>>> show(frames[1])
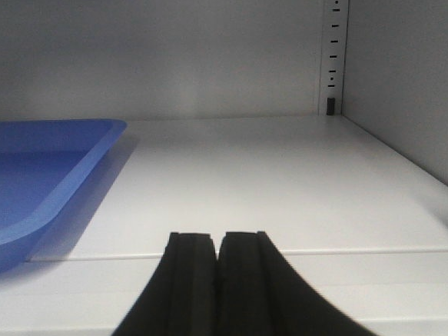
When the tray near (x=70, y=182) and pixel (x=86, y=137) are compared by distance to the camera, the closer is the tray near (x=70, y=182).
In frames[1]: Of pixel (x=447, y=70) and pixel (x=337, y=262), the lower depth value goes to pixel (x=337, y=262).
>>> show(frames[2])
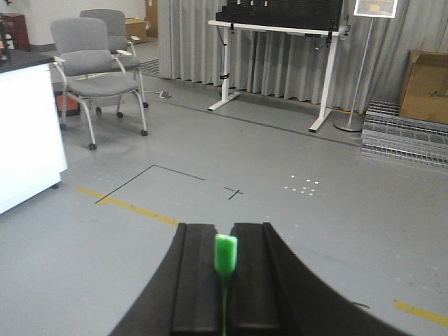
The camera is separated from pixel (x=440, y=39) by 119 inches.
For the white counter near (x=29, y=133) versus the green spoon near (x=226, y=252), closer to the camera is the green spoon.
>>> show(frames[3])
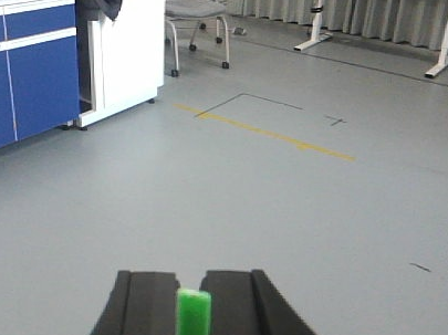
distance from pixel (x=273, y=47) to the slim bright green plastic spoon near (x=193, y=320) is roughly 175 inches
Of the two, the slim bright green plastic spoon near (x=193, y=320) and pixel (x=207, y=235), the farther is pixel (x=207, y=235).
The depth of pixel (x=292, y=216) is 84 inches.
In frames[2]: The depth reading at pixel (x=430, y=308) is 55 inches.
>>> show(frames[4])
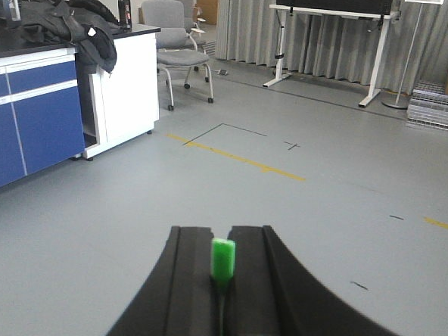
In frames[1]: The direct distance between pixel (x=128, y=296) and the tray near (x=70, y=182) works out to 4 inches.
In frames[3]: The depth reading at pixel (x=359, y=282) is 71 inches.
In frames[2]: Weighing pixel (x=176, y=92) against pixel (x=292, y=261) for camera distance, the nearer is pixel (x=292, y=261).
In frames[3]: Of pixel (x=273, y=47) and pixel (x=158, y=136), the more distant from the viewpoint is pixel (x=273, y=47).
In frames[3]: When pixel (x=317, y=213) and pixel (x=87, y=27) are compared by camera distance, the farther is pixel (x=87, y=27).
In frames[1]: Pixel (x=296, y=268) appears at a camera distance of 8 inches.
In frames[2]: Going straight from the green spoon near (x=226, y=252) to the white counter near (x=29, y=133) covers 78 inches.
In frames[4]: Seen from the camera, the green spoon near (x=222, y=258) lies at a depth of 4 inches.
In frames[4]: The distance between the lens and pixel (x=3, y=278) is 58 inches.
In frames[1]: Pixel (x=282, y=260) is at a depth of 4 inches.
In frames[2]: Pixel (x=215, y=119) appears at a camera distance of 126 inches.
